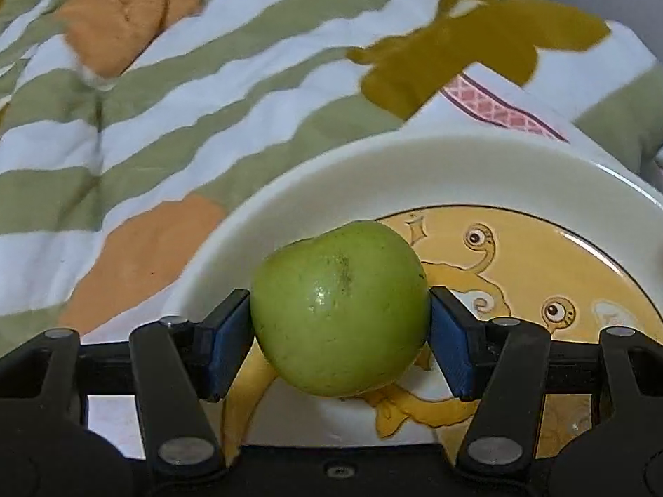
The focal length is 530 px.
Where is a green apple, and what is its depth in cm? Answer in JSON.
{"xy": [340, 302], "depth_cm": 12.9}
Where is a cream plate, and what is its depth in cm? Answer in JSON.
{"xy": [531, 229], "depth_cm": 19.5}
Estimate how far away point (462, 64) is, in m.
0.408
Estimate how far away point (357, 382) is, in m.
0.133
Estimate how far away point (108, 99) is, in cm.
58.2
